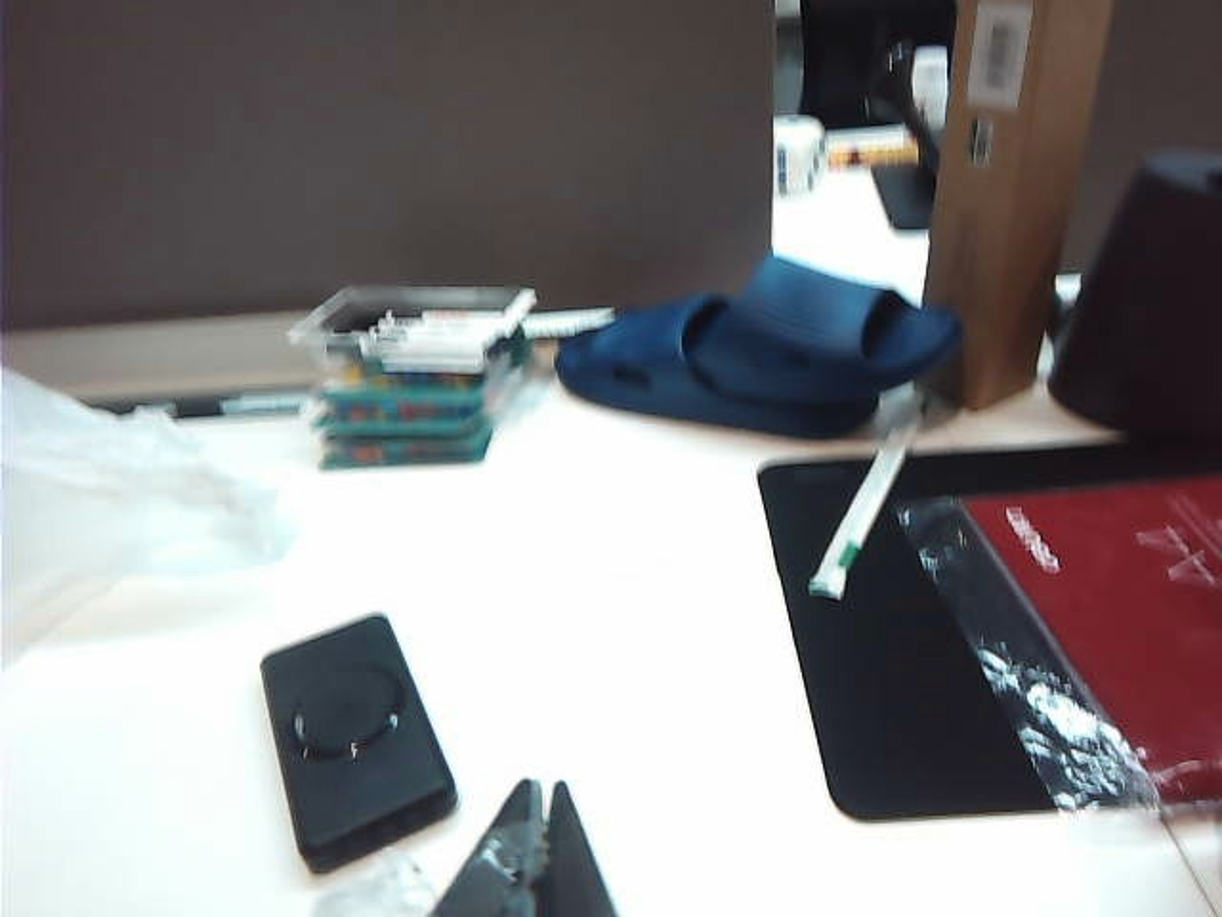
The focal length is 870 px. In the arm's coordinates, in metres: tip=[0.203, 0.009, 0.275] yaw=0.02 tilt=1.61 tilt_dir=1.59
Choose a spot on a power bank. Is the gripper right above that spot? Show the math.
Power bank: pixel (354, 734)
Spot straight below the gripper: below the picture
Gap right in the picture ≈ -0.146 m
Gap up in the picture ≈ 0.229 m
Picture right, in the arm's axes = (cos(yaw), sin(yaw)) = (cos(0.02), sin(0.02)) = (1.000, 0.020)
Picture up, in the arm's axes = (-sin(yaw), cos(yaw)) = (-0.020, 1.000)
Move = gap right · picture right + gap up · picture up = -0.146 · (1.000, 0.020) + 0.229 · (-0.020, 1.000) = (-0.151, 0.226) m
Goal = tip + move = (0.203, 0.009) + (-0.151, 0.226) = (0.052, 0.235) m
Length of the move = √((-0.151)² + 0.226²) = 0.272 m
Lined up (within 0.02 m)? 0.272 ≥ 0.02, so no
